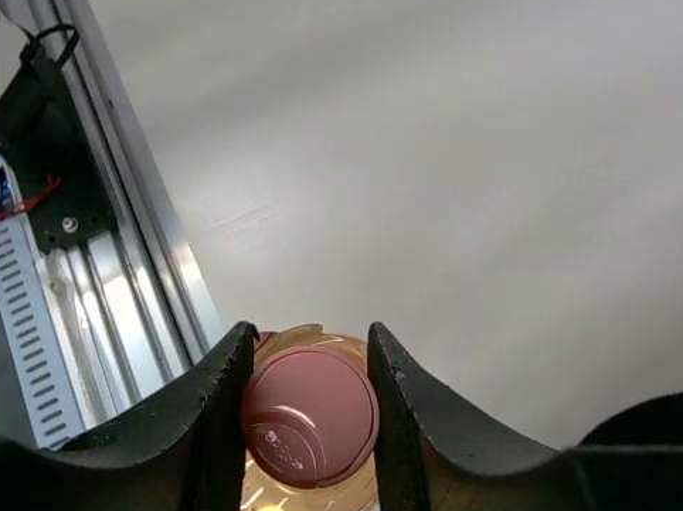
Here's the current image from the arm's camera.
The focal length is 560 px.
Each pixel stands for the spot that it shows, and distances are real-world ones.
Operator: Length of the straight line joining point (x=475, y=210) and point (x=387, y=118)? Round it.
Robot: 5 in
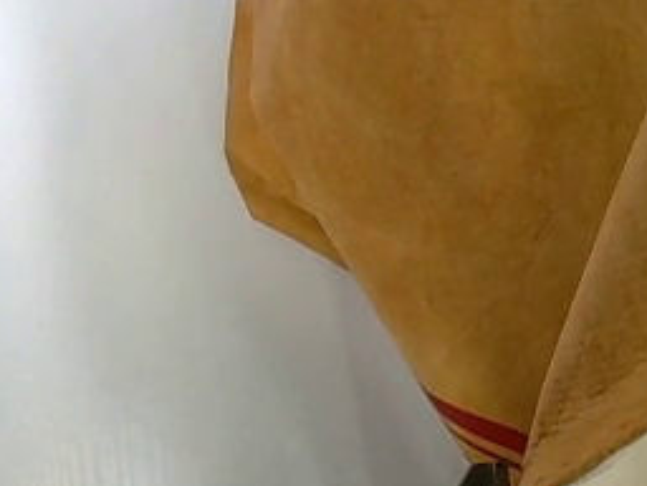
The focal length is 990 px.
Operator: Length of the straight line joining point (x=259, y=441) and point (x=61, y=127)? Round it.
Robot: 4 in
